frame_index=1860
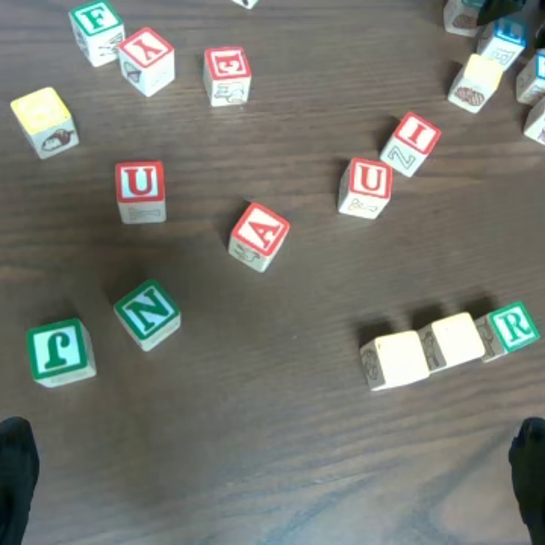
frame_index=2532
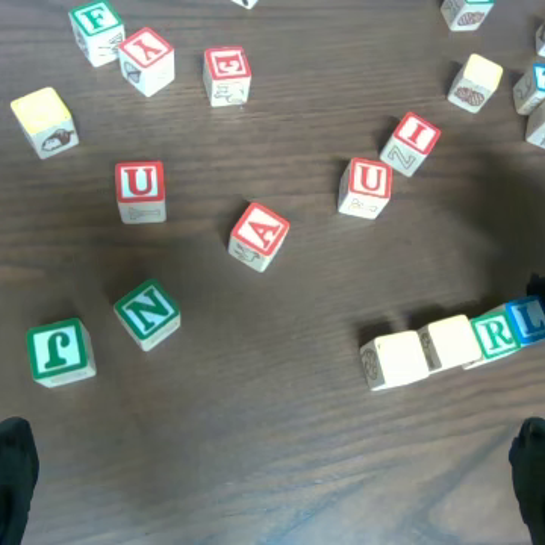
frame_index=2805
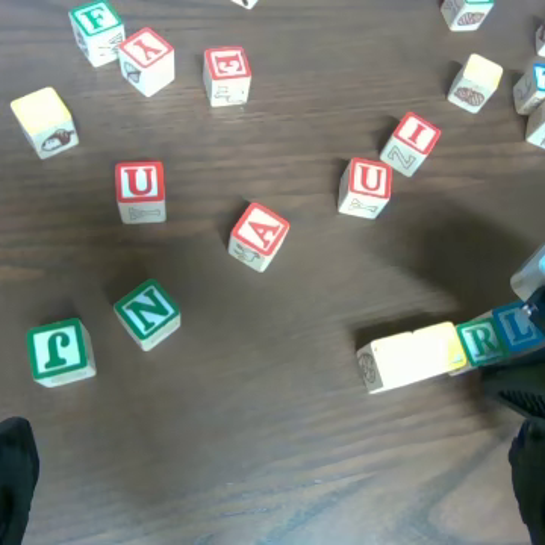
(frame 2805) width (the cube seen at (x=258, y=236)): 1.2 inches
